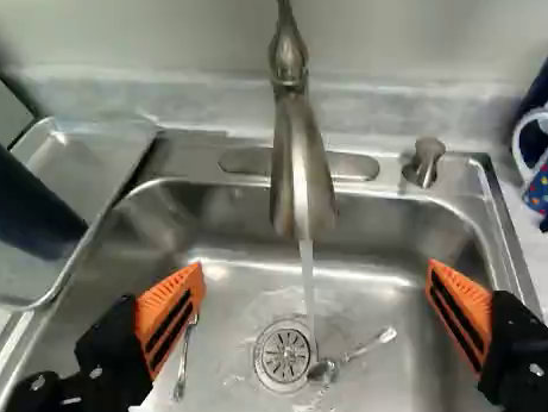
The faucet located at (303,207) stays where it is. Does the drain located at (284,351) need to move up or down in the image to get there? up
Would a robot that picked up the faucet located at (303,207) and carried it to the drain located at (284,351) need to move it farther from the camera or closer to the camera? farther
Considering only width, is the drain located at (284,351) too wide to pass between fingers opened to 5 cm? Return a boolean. true
